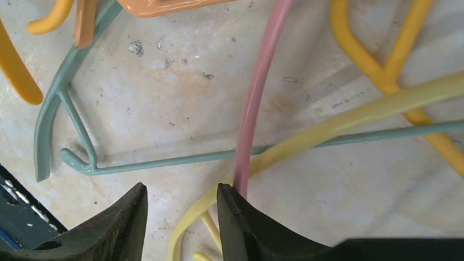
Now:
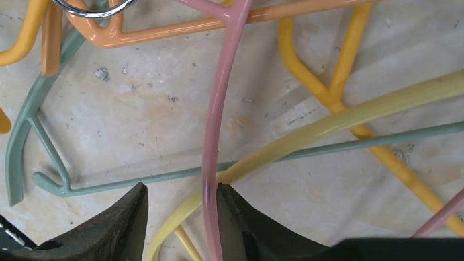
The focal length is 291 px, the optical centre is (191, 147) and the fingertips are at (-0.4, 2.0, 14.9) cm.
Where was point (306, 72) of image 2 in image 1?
[359, 49]
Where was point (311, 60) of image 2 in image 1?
[364, 36]
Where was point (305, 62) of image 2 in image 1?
[359, 38]
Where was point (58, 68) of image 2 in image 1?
[91, 39]
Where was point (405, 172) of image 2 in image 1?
out of view
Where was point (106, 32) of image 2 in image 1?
out of view
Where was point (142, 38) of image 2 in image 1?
[182, 5]
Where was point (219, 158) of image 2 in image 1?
[254, 142]
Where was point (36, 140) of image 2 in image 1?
[65, 115]
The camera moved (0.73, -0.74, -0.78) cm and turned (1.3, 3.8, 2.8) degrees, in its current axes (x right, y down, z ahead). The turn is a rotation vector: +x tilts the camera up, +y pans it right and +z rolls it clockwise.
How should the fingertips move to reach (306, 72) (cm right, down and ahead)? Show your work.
Same point in image 1: (359, 49)
Lens distortion: small
Without the rotation = (359, 49) rotated by (-1.3, -3.8, -2.8) degrees = (329, 52)
Parallax in x = 329 - 306 = 23 px
Pixels from centre = 329 - 191 = 138 px
Depth = (focal length * move right - pixels from centre * move ahead) / parallax = (291 * 0.73 - 138 * (-0.78)) / 23 = (212.43 - (-107.64)) / 23 = 320.07 / 23 = 13.9 cm
Right of the camera = (x - centre x) * depth / focal length = (306 - 191) * 13.9 / 291 = 5.5 cm
Down from the camera = (y - centre y) * depth / focal length = (72 - 147) * 13.9 / 291 = -3.6 cm
Offset = (right, down, depth) - fingertips = (5.5, -3.6, 13.9) - (-0.4, 2.0, 14.9) = (5.9, -5.6, -1.0) cm
Between the fingers? no
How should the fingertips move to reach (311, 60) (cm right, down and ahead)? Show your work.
Same point in image 1: (364, 36)
Lens distortion: small
Without the rotation = (364, 36) rotated by (-1.3, -3.8, -2.8) degrees = (332, 40)
Parallax in x = 332 - 311 = 21 px
Pixels from centre = 332 - 191 = 141 px
Depth = (focal length * move right - pixels from centre * move ahead) / parallax = (291 * 0.73 - 141 * (-0.78)) / 21 = (212.43 - (-109.98)) / 21 = 322.41 / 21 = 15.4 cm
Right of the camera = (x - centre x) * depth / focal length = (311 - 191) * 15.4 / 291 = 6.4 cm
Down from the camera = (y - centre y) * depth / focal length = (60 - 147) * 15.4 / 291 = -4.6 cm
Offset = (right, down, depth) - fingertips = (6.4, -4.6, 15.4) - (-0.4, 2.0, 14.9) = (6.8, -6.6, 0.5) cm
Between the fingers? no
